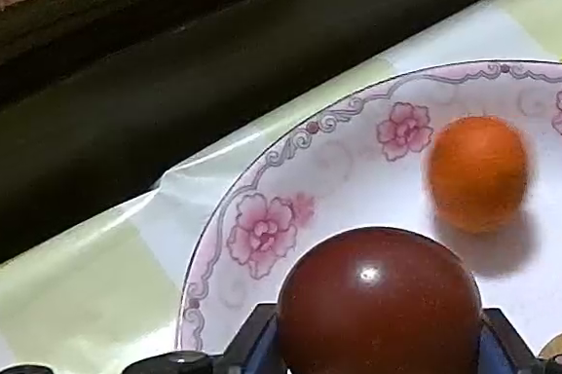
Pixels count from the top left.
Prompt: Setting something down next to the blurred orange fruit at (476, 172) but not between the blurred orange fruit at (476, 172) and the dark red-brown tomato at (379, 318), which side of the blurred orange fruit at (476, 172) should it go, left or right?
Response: right

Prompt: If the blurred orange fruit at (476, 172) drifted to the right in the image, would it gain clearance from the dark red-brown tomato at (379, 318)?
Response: yes

